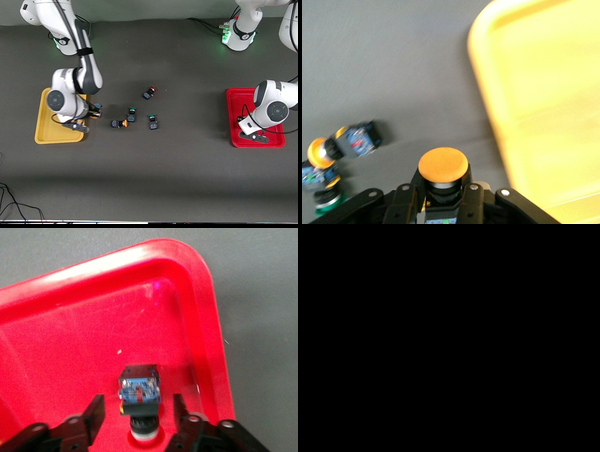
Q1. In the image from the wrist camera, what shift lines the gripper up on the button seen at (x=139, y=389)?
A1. Right 0.1 cm, up 2.3 cm

